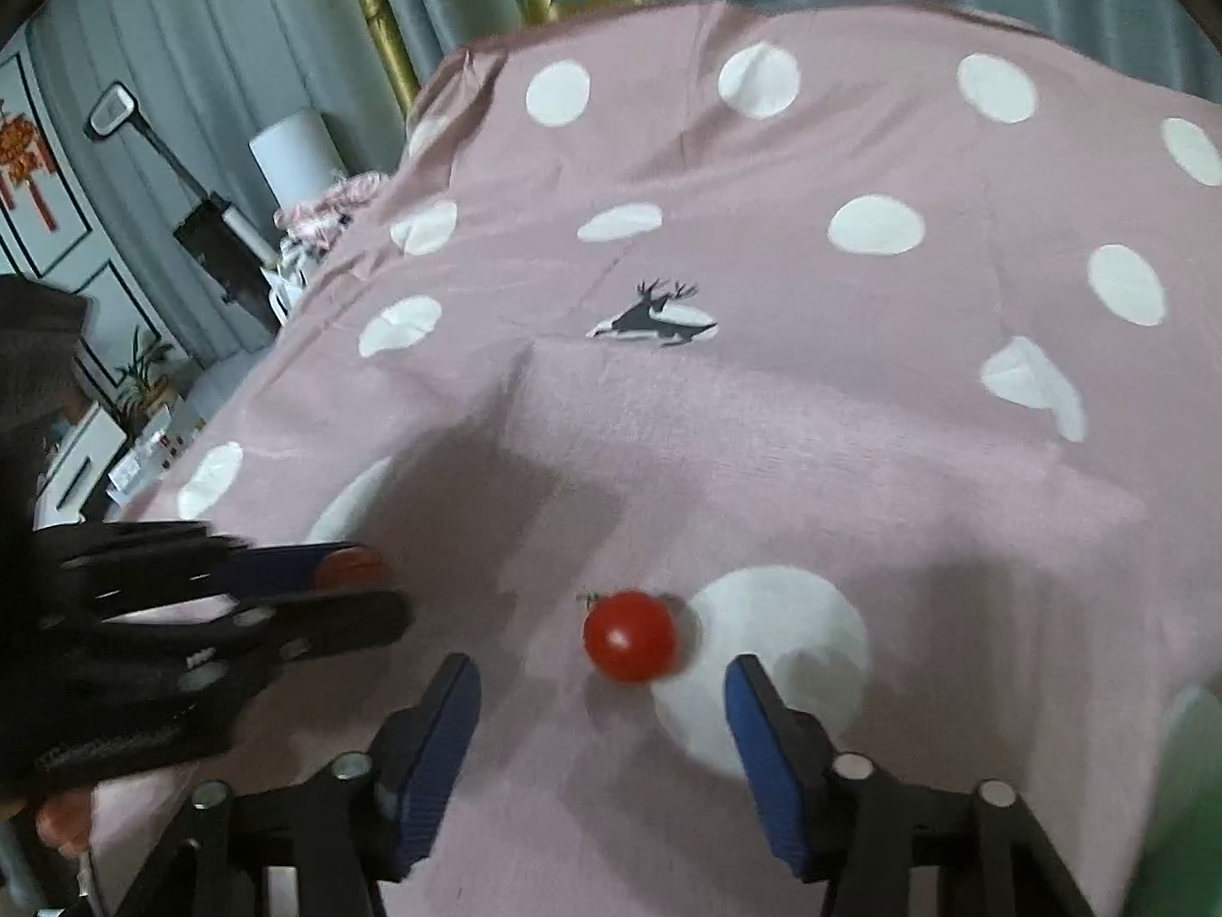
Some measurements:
object width the round red tomato near (630, 639) (millimetres)	28
range the round fruit near (354, 567) to the round red tomato near (630, 639) (millimetres)	93
depth reading for the round fruit near (354, 567) (millimetres)	156
